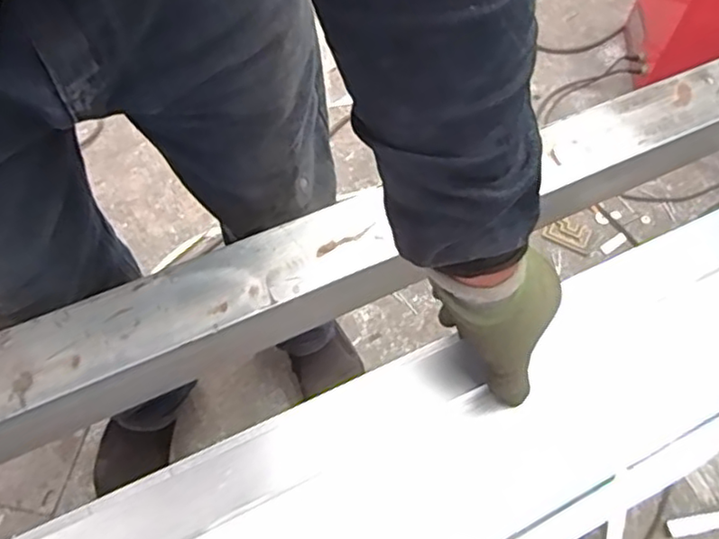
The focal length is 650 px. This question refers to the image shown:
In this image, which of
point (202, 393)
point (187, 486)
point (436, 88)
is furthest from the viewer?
point (202, 393)

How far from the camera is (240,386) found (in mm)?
1050

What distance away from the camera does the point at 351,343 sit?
1096 millimetres

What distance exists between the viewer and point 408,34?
10.90 inches

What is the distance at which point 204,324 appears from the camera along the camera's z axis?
0.565m

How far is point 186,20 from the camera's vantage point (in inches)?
17.82

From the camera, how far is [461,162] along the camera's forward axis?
1.061 ft

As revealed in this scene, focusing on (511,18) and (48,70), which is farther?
(48,70)

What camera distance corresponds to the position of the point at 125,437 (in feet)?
3.258

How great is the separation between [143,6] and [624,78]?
127.7 cm

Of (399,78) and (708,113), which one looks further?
(708,113)

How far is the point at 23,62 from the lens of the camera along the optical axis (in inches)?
16.01

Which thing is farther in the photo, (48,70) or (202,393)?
(202,393)

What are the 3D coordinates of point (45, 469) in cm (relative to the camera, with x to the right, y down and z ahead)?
(-46.3, 29.5, 98.9)

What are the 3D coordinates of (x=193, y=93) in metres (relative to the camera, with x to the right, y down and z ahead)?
(-0.128, -0.136, 0.502)

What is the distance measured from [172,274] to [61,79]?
20.8 cm

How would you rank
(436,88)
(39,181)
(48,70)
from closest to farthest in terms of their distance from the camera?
1. (436,88)
2. (48,70)
3. (39,181)

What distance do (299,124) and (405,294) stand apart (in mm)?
568

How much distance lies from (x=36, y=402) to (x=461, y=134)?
40.9cm

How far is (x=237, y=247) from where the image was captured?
60.6cm

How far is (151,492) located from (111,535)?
35 mm

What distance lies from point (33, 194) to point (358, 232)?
11.02 inches

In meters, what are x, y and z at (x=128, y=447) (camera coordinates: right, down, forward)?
(-0.342, 0.263, 0.987)
